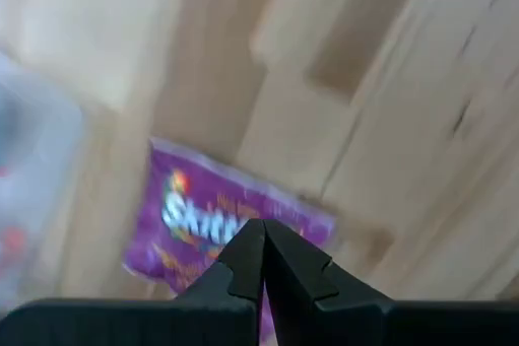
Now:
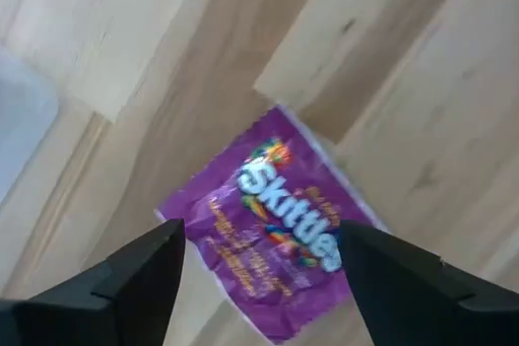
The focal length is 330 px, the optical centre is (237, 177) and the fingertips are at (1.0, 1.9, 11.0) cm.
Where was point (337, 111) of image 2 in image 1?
[346, 60]
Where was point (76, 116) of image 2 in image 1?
[90, 115]
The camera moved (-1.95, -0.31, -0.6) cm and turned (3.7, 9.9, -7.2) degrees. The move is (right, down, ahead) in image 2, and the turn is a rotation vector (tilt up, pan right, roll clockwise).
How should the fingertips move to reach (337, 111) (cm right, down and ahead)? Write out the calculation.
Same point in image 1: (346, 60)
Lens distortion: small
With the camera's turn undone = (346, 60) rotated by (-3.7, -9.9, 7.2) degrees = (296, 98)
Shift in x = 296 − 337 = -41 px
Pixels from centre = 296 − 237 = 59 px
Depth = (focal length × move right − pixels from centre × move ahead) ÷ shift = (330 × (-1.95) − 59 × (-0.6)) ÷ (-41) = (-643.5 − (-35.4)) ÷ (-41) = -608.1 ÷ (-41) = 14.8 cm
Right of the camera = (x − centre x) × depth ÷ focal length = (337 − 237) × 14.8 ÷ 330 = 4.5 cm
Down from the camera = (y − centre y) × depth ÷ focal length = (111 − 177) × 14.8 ÷ 330 = -3.0 cm
Offset = (right, down, depth) − fingertips = (4.5, -3.0, 14.8) − (1.0, 1.9, 11.0) = (3.5, -4.9, 3.8) cm
Between the fingers? no
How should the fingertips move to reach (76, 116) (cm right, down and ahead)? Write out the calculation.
Same point in image 1: (90, 115)
Lens distortion: small
With the camera's turn undone = (90, 115) rotated by (-3.7, -9.9, 7.2) degrees = (27, 109)
Shift in x = 27 − 76 = -49 px
Pixels from centre = 27 − 237 = -210 px
Depth = (focal length × move right − pixels from centre × move ahead) ÷ shift = (330 × (-1.95) − (-210) × (-0.6)) ÷ (-49) = (-643.5 − 126) ÷ (-49) = -769.5 ÷ (-49) = 15.7 cm
Right of the camera = (x − centre x) × depth ÷ focal length = (76 − 237) × 15.7 ÷ 330 = -7.7 cm
Down from the camera = (y − centre y) × depth ÷ focal length = (116 − 177) × 15.7 ÷ 330 = -2.9 cm
Offset = (right, down, depth) − fingertips = (-7.7, -2.9, 15.7) − (1.0, 1.9, 11.0) = (-8.7, -4.8, 4.7) cm
Between the fingers? no
